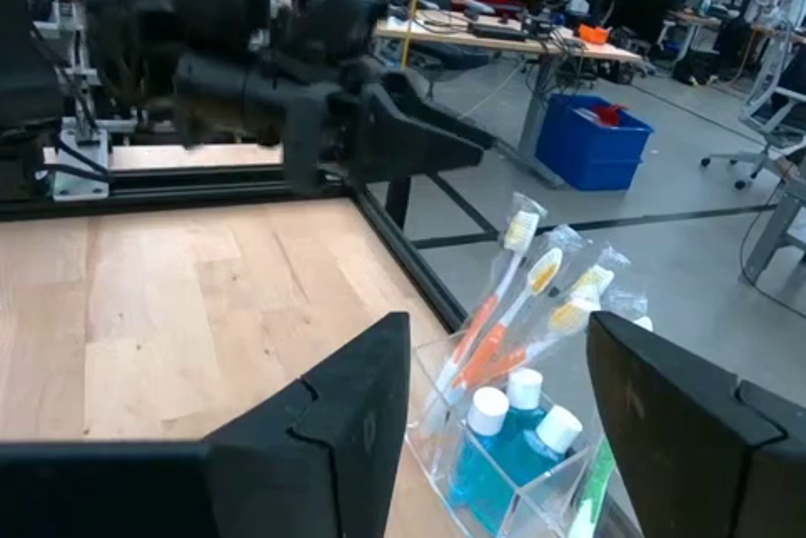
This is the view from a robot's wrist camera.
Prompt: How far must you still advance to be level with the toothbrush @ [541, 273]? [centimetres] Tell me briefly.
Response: Still 21.2 centimetres.

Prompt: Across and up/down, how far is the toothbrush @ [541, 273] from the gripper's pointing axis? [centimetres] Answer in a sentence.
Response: It's 4.8 centimetres to the right and 8.1 centimetres down in the gripper's frame.

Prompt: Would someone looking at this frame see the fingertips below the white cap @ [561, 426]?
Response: No.

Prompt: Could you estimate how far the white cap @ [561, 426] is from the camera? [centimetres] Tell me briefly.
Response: 33.6 centimetres, roughly.

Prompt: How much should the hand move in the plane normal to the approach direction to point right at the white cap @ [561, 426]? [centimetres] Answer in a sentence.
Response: To center the white cap @ [561, 426] on the tool axis, the gripper moves 6.1 centimetres to the right and 17.1 centimetres down.

